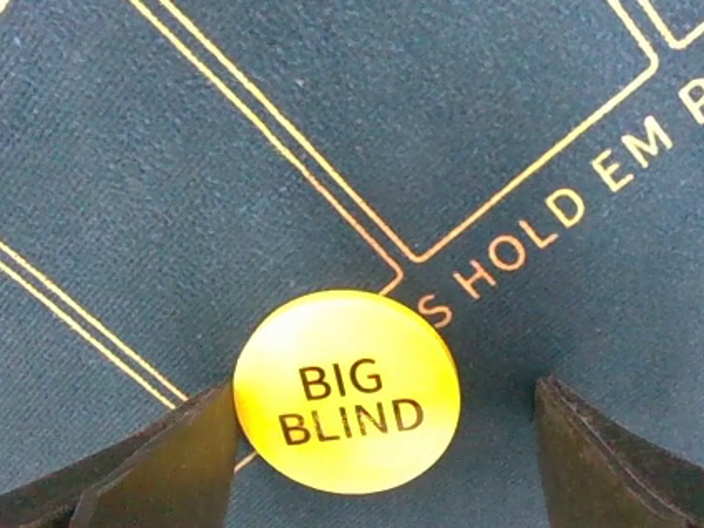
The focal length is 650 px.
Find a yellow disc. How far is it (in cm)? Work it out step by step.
Position in the image: (344, 384)
Opposite edges: (234, 392), (459, 392)
Size in pixels = 459 - 234 = 225 px
Real size ≈ 4.9 cm
Depth = focal length · real size / size in pixels = 650 · 4.9 / 225 = 14.2 cm
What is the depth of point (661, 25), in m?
0.116
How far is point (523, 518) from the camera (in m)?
0.163
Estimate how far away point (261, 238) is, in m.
0.135
